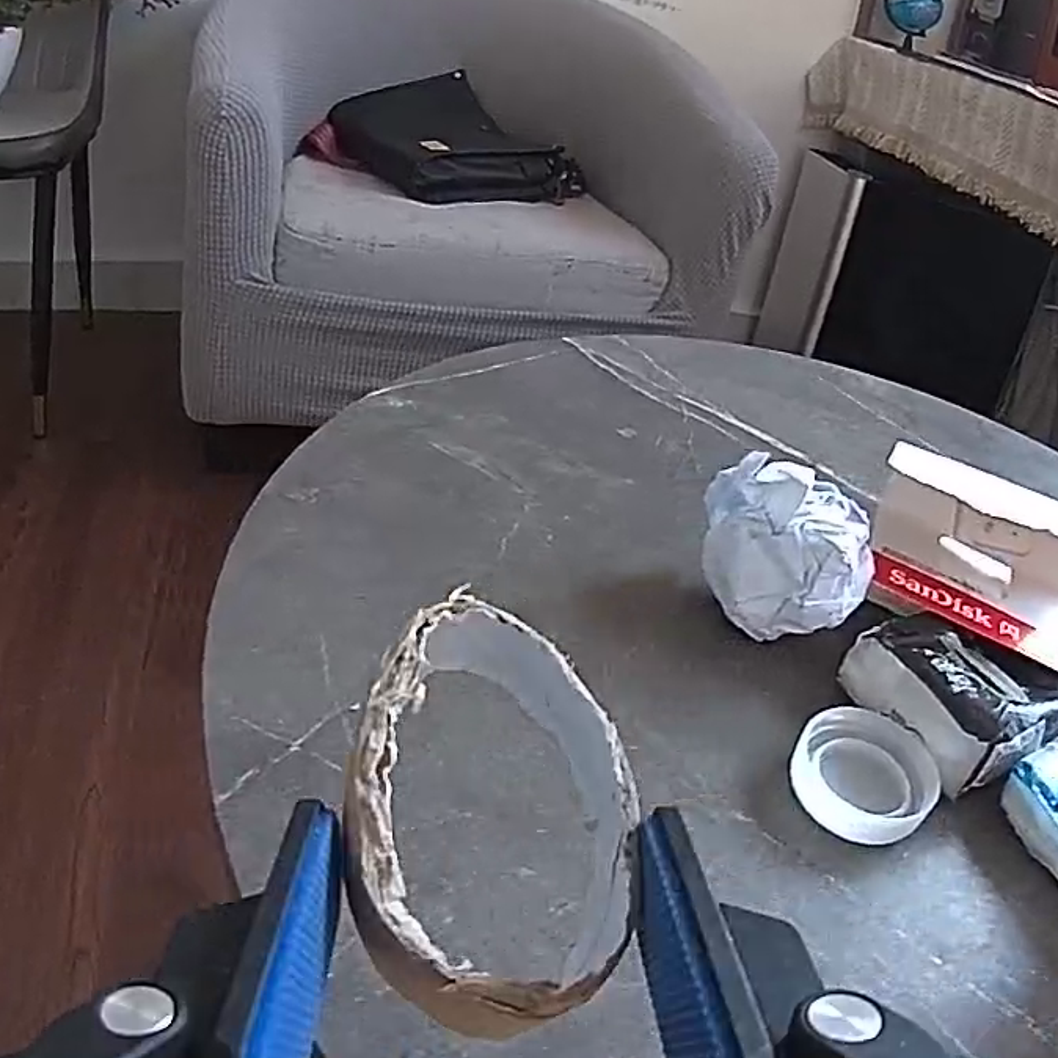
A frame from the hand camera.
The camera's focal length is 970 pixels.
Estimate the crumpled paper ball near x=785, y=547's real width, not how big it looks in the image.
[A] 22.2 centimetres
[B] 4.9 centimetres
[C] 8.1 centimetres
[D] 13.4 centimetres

[B] 4.9 centimetres

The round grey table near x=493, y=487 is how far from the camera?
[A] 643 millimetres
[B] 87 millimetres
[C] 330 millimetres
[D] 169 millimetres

[C] 330 millimetres

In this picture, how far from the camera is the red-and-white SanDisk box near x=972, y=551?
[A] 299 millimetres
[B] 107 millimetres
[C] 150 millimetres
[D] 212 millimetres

[A] 299 millimetres

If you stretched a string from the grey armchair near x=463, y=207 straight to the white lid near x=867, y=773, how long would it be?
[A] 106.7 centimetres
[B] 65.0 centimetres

[A] 106.7 centimetres

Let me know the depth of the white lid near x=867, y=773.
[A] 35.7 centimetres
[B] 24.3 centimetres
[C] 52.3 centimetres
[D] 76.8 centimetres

[B] 24.3 centimetres

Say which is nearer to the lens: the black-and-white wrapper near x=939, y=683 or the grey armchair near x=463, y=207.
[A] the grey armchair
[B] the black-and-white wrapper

[B] the black-and-white wrapper

